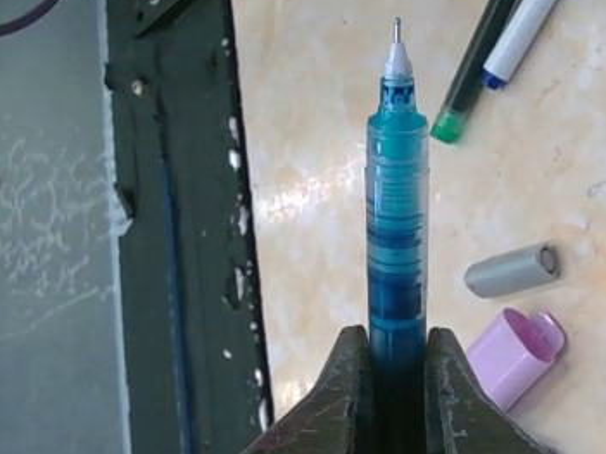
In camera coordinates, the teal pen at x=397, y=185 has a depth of 0.110 m.
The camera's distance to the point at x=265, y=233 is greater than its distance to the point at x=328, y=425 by 0.268 m.
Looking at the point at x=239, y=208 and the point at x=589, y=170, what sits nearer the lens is the point at x=589, y=170.
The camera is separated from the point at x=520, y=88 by 0.253 m.
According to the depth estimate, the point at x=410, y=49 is 0.296 m from the camera.
